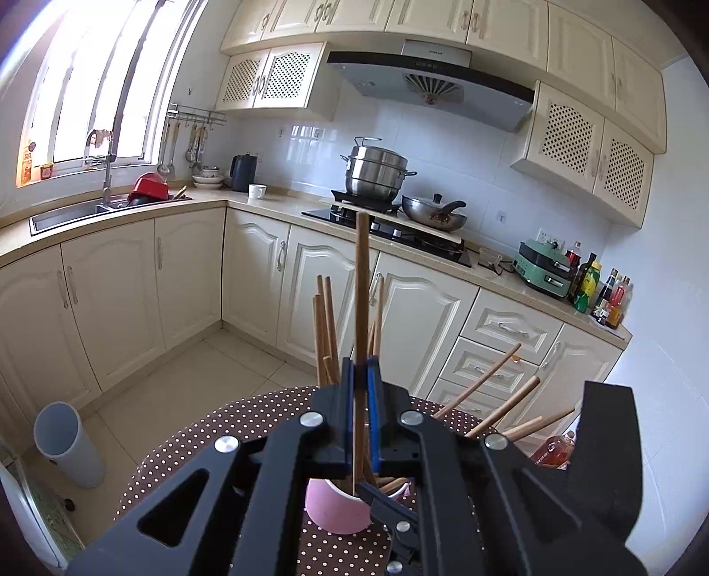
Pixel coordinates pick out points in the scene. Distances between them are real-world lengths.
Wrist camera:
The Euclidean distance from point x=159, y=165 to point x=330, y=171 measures 1088 mm.
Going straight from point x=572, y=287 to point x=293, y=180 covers 1776 mm.
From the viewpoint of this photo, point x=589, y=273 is 906 mm away.
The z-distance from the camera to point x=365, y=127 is 1403 mm.
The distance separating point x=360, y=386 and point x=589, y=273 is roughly 1333 mm.
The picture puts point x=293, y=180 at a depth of 1679 mm.
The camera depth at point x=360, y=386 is 115 mm.
